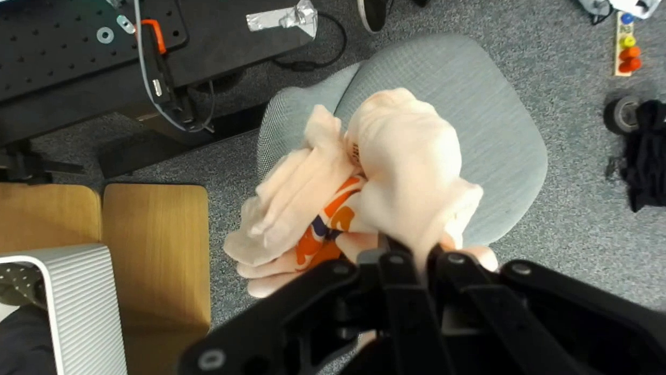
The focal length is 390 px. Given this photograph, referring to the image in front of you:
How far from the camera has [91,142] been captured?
120.7cm

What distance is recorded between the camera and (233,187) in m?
1.245

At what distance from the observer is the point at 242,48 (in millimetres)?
488

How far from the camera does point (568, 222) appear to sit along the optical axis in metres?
1.321

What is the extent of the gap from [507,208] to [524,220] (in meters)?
0.576

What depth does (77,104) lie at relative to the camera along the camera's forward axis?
47.3 cm

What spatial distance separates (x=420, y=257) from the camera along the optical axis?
140 millimetres

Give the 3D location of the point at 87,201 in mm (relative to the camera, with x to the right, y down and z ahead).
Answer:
(-354, 21, 567)

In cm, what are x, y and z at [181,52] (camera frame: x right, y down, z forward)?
(-18.5, -16.5, 48.1)

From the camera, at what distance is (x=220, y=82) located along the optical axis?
124.6cm

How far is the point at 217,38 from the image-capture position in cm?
48.5

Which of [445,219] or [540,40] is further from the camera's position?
[540,40]

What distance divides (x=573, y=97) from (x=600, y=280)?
625 millimetres

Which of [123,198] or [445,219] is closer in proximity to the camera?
[445,219]

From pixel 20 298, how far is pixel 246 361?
0.581m

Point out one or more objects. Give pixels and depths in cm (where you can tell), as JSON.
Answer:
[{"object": "peach cloth", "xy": [405, 165]}, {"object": "grey chair", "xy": [481, 117], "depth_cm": 80.7}]

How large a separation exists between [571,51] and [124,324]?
1.690 metres
